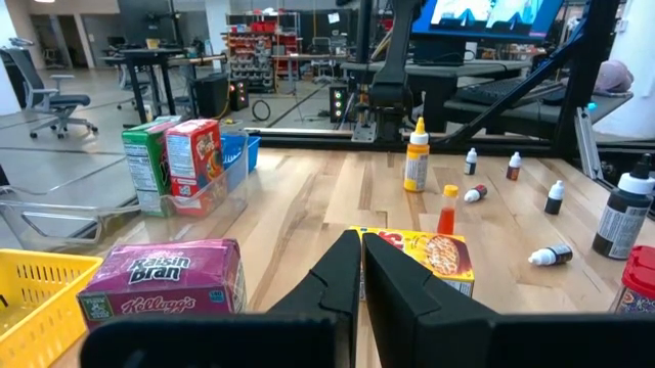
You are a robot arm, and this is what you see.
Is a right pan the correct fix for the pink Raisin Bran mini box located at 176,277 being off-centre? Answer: no
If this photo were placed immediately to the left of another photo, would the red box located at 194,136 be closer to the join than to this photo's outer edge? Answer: no
